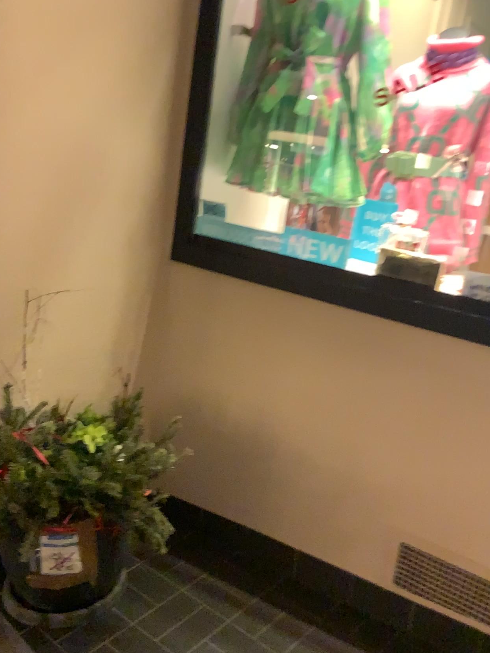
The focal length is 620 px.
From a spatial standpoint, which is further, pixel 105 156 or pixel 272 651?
pixel 105 156

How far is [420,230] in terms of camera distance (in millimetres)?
2132

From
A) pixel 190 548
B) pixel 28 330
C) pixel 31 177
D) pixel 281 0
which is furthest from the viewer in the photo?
pixel 190 548

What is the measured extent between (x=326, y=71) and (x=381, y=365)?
923 millimetres

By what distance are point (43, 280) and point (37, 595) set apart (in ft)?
3.03

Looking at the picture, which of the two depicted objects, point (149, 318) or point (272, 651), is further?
point (149, 318)

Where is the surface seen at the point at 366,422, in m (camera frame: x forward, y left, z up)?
(1.87, -0.37, -0.29)

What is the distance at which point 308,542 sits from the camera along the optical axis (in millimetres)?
2058

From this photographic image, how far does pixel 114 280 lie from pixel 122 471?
0.66 metres

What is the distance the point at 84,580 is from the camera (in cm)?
179

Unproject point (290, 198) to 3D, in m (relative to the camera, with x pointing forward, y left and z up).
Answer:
(2.03, -0.15, 0.42)

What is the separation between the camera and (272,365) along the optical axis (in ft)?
6.68

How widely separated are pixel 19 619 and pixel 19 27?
5.40ft

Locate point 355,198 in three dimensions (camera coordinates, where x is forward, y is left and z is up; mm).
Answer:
(2062, -367, 427)

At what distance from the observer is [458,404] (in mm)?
1701

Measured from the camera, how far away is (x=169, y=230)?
2.18 metres

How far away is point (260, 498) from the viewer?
214 centimetres

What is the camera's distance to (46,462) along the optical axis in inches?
70.5

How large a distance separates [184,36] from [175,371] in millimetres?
1138

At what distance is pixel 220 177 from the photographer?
7.21 ft

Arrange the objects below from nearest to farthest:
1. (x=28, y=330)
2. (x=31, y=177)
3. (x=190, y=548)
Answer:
(x=31, y=177) < (x=28, y=330) < (x=190, y=548)

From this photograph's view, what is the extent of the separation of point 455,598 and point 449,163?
139cm

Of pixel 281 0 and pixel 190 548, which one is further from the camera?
pixel 190 548
